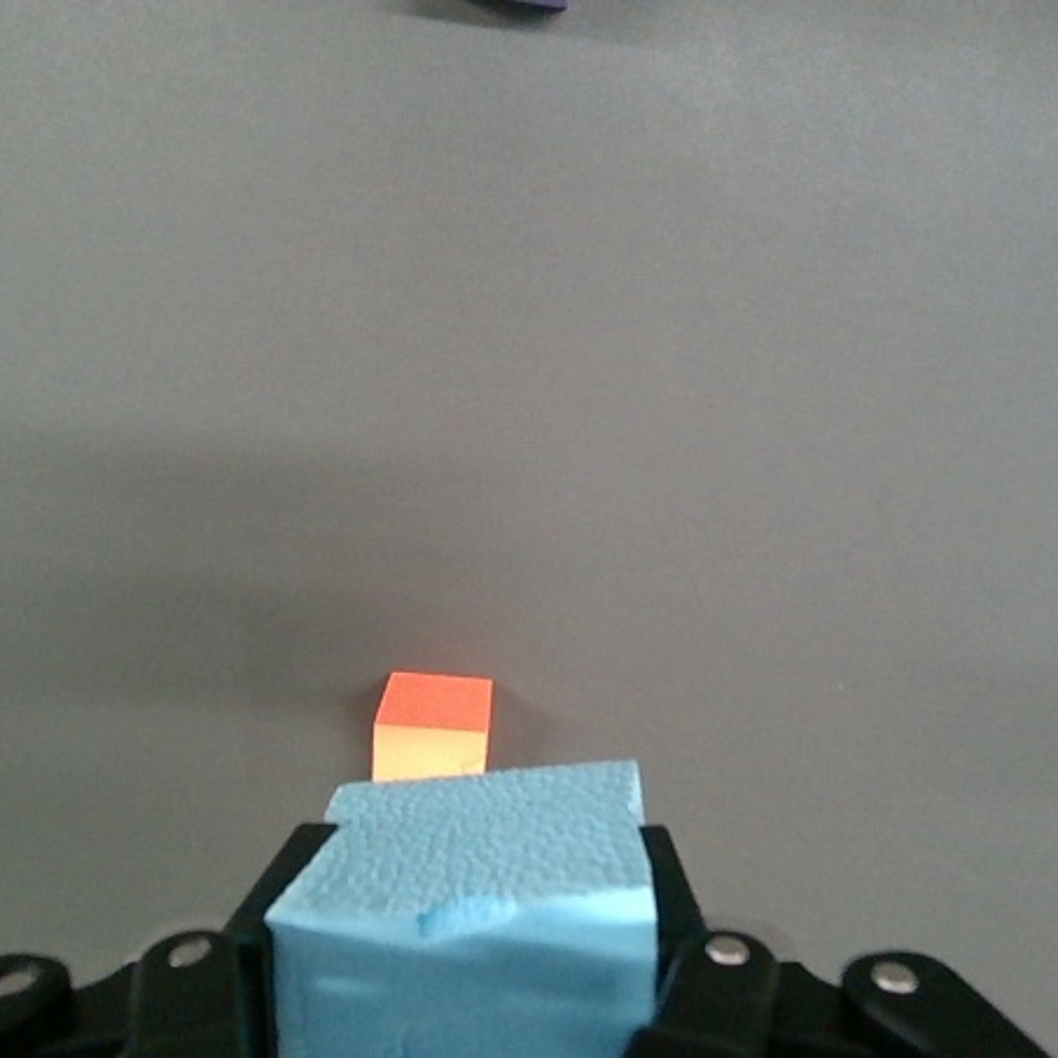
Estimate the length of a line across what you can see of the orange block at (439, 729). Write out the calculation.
Real size: about 6.1 cm
Opposite edges: (374, 725), (489, 733)
Size in the image = sqrt((489 - 374)^2 + (733 - 725)^2) = 115 px
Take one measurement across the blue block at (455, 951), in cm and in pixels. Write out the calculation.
Real size: about 5.0 cm
Opposite edges: (277, 964), (655, 937)
Size in the image = sqrt((655 - 277)^2 + (964 - 937)^2) = 379 px
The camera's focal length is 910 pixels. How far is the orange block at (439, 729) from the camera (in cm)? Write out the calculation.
Distance from the camera = focal length * real size / size in the image = 910 * 6.1 / 115 = 48.3 cm
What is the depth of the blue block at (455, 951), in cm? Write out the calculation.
Distance from the camera = focal length * real size / size in the image = 910 * 5.0 / 379 = 12.0 cm
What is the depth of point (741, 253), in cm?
45.4
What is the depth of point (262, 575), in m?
0.519
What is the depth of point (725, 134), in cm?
43.6
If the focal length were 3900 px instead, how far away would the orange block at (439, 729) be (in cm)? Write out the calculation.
Distance from the camera = focal length * real size / size in the image = 3900 * 6.1 / 115 = 206.9 cm
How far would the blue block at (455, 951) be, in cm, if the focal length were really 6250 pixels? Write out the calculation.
Distance from the camera = focal length * real size / size in the image = 6250 * 5.0 / 379 = 82.5 cm
